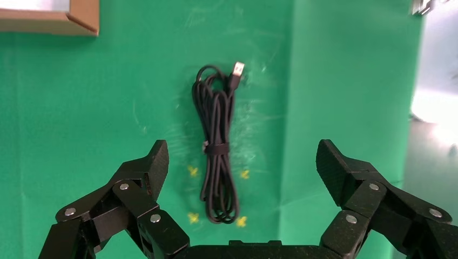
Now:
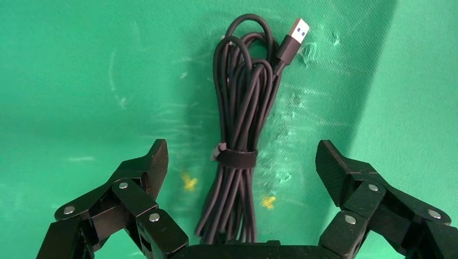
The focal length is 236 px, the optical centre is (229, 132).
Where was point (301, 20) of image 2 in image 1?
[237, 62]
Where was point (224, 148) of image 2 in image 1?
[207, 144]
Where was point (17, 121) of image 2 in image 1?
[84, 152]
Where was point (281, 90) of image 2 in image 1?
[237, 103]
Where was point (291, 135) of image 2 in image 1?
[249, 129]
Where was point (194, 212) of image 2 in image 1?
[199, 189]
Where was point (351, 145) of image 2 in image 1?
[286, 129]
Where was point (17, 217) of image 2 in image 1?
hidden
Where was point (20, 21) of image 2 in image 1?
[79, 94]
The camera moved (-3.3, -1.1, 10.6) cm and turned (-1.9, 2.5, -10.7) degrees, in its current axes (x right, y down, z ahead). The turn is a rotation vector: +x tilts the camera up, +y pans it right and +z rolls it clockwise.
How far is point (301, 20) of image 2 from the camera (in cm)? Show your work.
In image 1: (237, 62)
Lens distortion: small
Corrected for the turn = (237, 62) rotated by (1.9, -2.5, 10.7) degrees = (240, 55)
Shift in x = 240 - 301 = -61 px
Pixels from centre = 240 - 229 = 11 px
Depth = (focal length · move right - pixels from centre · move ahead) / shift = (236 · (-3.3) - 11 · 10.6) / (-61) = (-778.8 - 116.6) / (-61) = -895.4 / (-61) = 14.7 cm
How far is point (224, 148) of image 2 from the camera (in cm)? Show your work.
In image 1: (207, 144)
Lens distortion: small
Corrected for the turn = (207, 144) rotated by (1.9, -2.5, 10.7) degrees = (196, 131)
Shift in x = 196 - 224 = -28 px
Pixels from centre = 196 - 229 = -33 px
Depth = (focal length · move right - pixels from centre · move ahead) / shift = (236 · (-3.3) - (-33) · 10.6) / (-28) = (-778.8 - (-349.8)) / (-28) = -429 / (-28) = 15.3 cm
